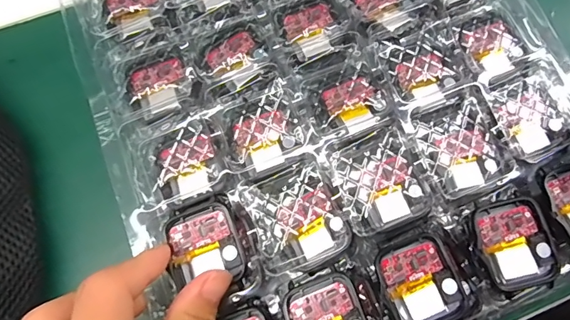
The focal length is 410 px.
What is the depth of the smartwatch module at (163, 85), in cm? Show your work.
Edges: (129, 102), (190, 77)
Actual span ≈ 3.9 cm
Apparent span = √((190 − 129)² + (102 − 77)²) = 66 px
Distance = focal length × actual span ÷ apparent span = 410 × 3.9 ÷ 66 = 24.2 cm
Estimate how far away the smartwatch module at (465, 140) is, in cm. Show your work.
Edges: (445, 103), (492, 188)
Actual span ≈ 5.6 cm
Apparent span = √((492 − 445)² + (188 − 103)²) = 97 px
Distance = focal length × actual span ÷ apparent span = 410 × 5.6 ÷ 97 = 23.7 cm
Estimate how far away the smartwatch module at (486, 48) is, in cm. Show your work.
Edges: (478, 15), (509, 71)
Actual span ≈ 4.0 cm
Apparent span = √((509 − 478)² + (71 − 15)²) = 64 px
Distance = focal length × actual span ÷ apparent span = 410 × 4.0 ÷ 64 = 25.6 cm
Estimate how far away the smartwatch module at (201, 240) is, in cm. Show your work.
Edges: (222, 204), (233, 278)
Actual span ≈ 3.9 cm
Apparent span = √((233 − 222)² + (278 − 204)²) = 75 px
Distance = focal length × actual span ÷ apparent span = 410 × 3.9 ÷ 75 = 21.3 cm
